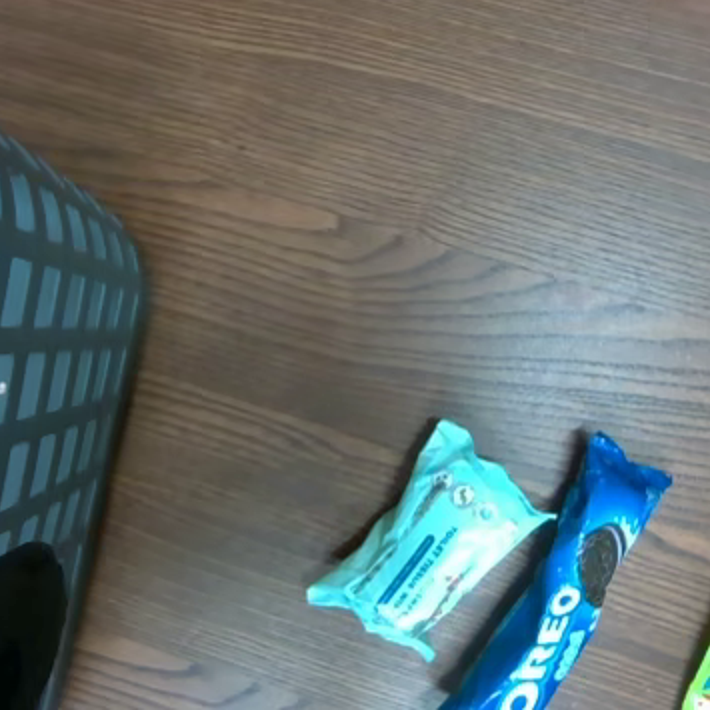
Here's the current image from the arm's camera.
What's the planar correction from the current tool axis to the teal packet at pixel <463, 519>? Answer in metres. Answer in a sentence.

The sideways and vertical offset from the gripper's axis to the teal packet at pixel <463, 519> is 0.036 metres to the right and 0.167 metres down.

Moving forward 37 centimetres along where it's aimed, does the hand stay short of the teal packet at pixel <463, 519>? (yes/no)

no

